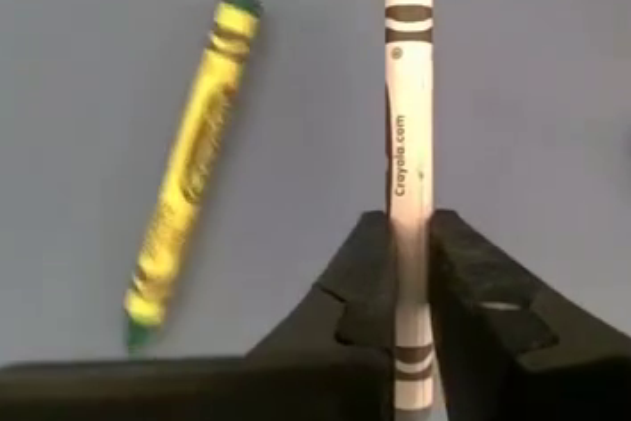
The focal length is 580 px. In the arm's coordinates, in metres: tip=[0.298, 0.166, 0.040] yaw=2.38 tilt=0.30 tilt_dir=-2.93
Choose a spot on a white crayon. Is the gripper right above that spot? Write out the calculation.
White crayon: pixel (407, 172)
Where the gripper would land: (367, 206)
Gap right in the image ≈ -0.004 m
Gap up in the image ≈ 0.017 m
Image right, in the arm's axes = (cos(yaw), sin(yaw)) = (cos(2.38), sin(2.38)) = (-0.724, 0.690)
Image up, in the arm's axes = (-sin(yaw), cos(yaw)) = (-0.690, -0.724)
Move = gap right * image right + gap up * image up = -0.004 * (-0.724, 0.690) + 0.017 * (-0.690, -0.724) = (-0.009, -0.015) m
Goal = tip + move = (0.298, 0.166) + (-0.009, -0.015) = (0.289, 0.151) m
Length of the move = sqrt((-0.009)^2 + (-0.015)^2) = 0.017 m
Lined up (within 0.02 m)? 0.017 < 0.02, so yes
